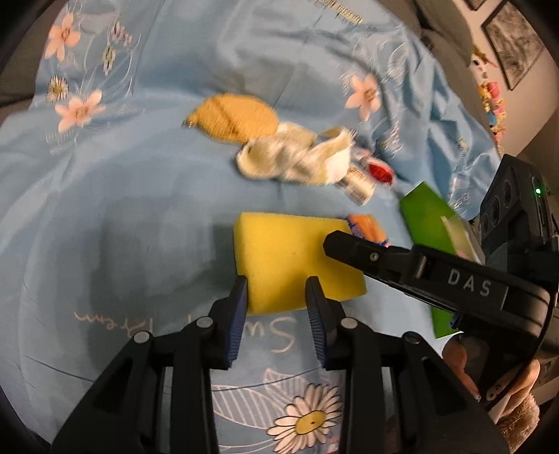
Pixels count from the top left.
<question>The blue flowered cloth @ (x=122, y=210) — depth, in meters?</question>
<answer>approximately 0.154 meters</answer>
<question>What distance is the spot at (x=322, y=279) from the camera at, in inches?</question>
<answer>approximately 5.4 inches</answer>
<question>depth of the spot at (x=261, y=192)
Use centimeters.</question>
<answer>approximately 23.7 centimeters</answer>
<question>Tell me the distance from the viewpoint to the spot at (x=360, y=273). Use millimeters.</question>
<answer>approximately 151 millimeters</answer>
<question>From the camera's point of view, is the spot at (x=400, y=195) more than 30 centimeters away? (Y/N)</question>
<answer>Y</answer>
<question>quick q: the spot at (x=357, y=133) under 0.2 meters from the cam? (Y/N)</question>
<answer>N</answer>
